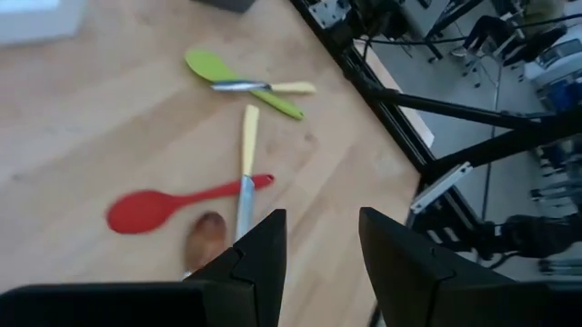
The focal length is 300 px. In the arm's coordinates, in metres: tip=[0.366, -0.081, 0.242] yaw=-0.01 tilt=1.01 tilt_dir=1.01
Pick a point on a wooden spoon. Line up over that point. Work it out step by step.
Wooden spoon: pixel (208, 238)
Where the gripper would land: (138, 274)
Offset right in the image: about 0.057 m
Offset up in the image: about 0.040 m
Image right, in the arm's axes = (cos(yaw), sin(yaw)) = (cos(-0.01), sin(-0.01)) = (1.000, -0.010)
Image up, in the arm's axes = (-sin(yaw), cos(yaw)) = (0.010, 1.000)
Move = offset right * image right + offset up * image up = 0.057 * (1.000, -0.010) + 0.040 * (0.010, 1.000) = (0.057, 0.039) m
New position = tip + move = (0.366, -0.081) + (0.057, 0.039) = (0.423, -0.042) m
Length of the move = sqrt(0.057^2 + 0.039^2) = 0.069 m
Lined up already (within 0.02 m)? 0.069 >= 0.02, so no
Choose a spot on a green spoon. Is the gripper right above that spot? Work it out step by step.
Green spoon: pixel (218, 70)
Where the gripper would land: (138, 274)
Offset right in the image: about 0.040 m
Offset up in the image: about 0.270 m
Image right, in the arm's axes = (cos(yaw), sin(yaw)) = (cos(-0.01), sin(-0.01)) = (1.000, -0.010)
Image up, in the arm's axes = (-sin(yaw), cos(yaw)) = (0.010, 1.000)
Move = offset right * image right + offset up * image up = 0.040 * (1.000, -0.010) + 0.270 * (0.010, 1.000) = (0.043, 0.270) m
New position = tip + move = (0.366, -0.081) + (0.043, 0.270) = (0.409, 0.189) m
Length of the move = sqrt(0.043^2 + 0.270^2) = 0.273 m
Lined up (within 0.02 m)? 0.273 >= 0.02, so no
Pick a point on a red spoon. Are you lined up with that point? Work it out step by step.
Red spoon: pixel (149, 209)
Where the gripper would land: (138, 274)
Offset right in the image: about -0.005 m, ignoring height (the point only appears right of the landing spot because of the viewpoint)
Offset up in the image: about 0.063 m
Image right, in the arm's axes = (cos(yaw), sin(yaw)) = (cos(-0.01), sin(-0.01)) = (1.000, -0.010)
Image up, in the arm's axes = (-sin(yaw), cos(yaw)) = (0.010, 1.000)
Move = offset right * image right + offset up * image up = -0.005 * (1.000, -0.010) + 0.063 * (0.010, 1.000) = (-0.004, 0.063) m
New position = tip + move = (0.366, -0.081) + (-0.004, 0.063) = (0.362, -0.018) m
Length of the move = sqrt((-0.004)^2 + 0.063^2) = 0.063 m
Lined up (within 0.02 m)? 0.063 >= 0.02, so no
